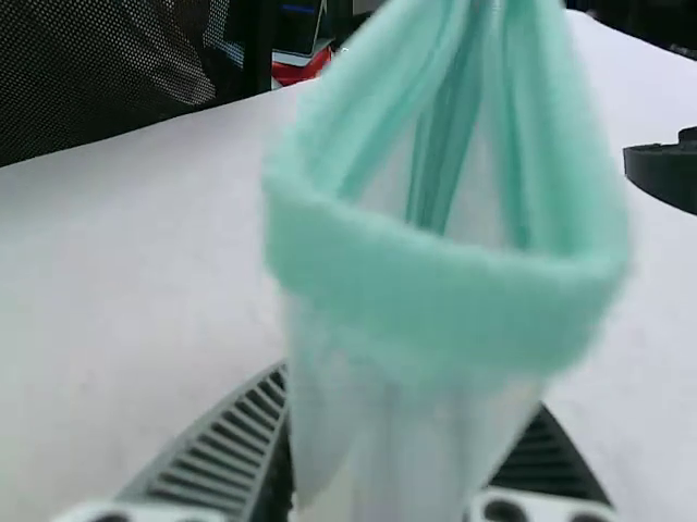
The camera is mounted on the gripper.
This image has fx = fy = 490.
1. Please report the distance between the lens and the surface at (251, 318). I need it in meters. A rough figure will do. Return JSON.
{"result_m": 0.31}
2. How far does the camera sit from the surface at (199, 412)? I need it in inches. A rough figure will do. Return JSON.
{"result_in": 11}
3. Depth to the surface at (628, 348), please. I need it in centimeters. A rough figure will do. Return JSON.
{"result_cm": 28}
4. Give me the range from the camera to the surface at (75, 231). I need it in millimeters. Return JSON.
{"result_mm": 368}
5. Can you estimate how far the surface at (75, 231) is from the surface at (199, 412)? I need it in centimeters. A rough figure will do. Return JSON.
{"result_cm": 19}
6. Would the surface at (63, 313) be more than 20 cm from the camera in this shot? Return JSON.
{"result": true}
